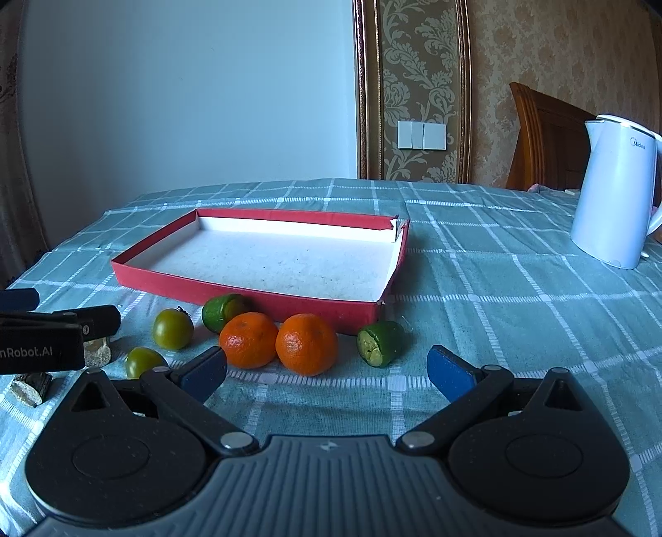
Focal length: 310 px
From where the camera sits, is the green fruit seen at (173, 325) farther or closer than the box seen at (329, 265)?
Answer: Closer
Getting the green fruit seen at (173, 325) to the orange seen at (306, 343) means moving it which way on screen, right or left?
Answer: Right
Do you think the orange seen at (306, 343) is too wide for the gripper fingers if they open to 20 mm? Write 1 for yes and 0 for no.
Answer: 1
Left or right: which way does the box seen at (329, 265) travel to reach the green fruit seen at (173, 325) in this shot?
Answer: Left
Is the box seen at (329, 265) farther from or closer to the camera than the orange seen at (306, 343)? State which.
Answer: Farther
